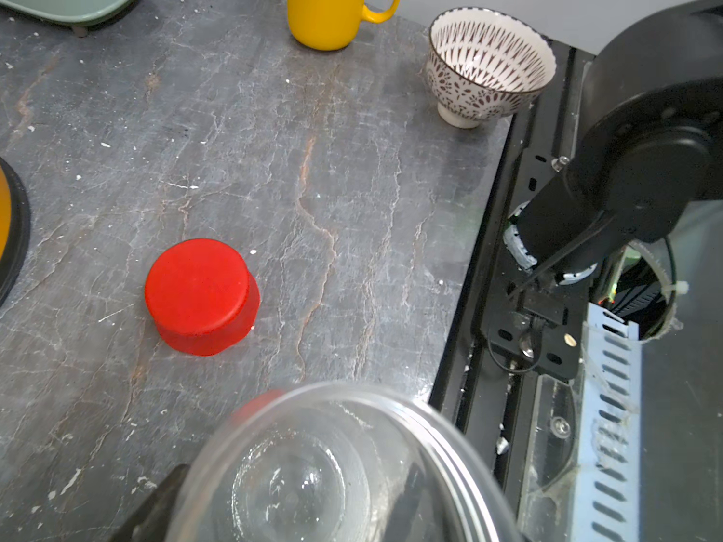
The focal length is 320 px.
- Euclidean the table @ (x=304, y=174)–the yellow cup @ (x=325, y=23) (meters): 0.166
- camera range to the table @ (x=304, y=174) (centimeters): 28.7
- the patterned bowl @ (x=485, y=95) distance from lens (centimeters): 26.5
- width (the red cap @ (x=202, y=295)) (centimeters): 6.4
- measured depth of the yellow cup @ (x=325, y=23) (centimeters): 33.0
